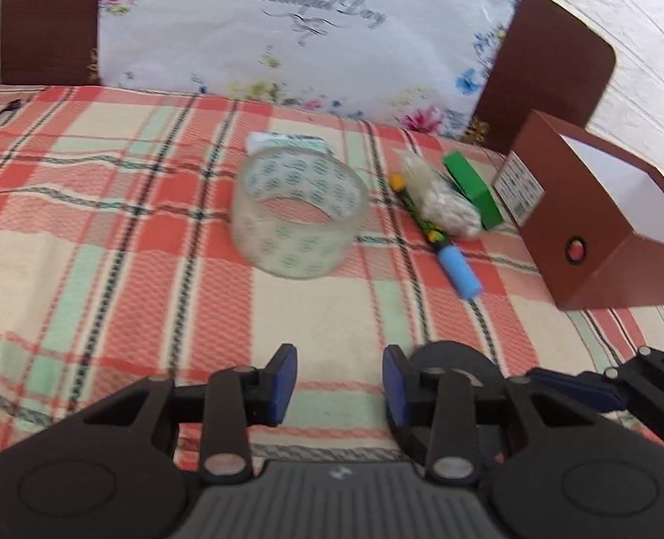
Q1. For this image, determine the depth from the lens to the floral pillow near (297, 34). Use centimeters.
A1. roughly 36.2cm

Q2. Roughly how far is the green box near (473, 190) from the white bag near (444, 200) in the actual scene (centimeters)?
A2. roughly 4.4cm

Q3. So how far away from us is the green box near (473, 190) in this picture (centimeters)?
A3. roughly 30.0cm

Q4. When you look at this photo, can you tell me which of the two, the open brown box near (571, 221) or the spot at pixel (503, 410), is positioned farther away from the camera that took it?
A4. the open brown box near (571, 221)

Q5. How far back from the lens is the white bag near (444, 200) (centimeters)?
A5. roughly 27.5cm

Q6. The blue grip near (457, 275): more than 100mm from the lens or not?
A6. yes

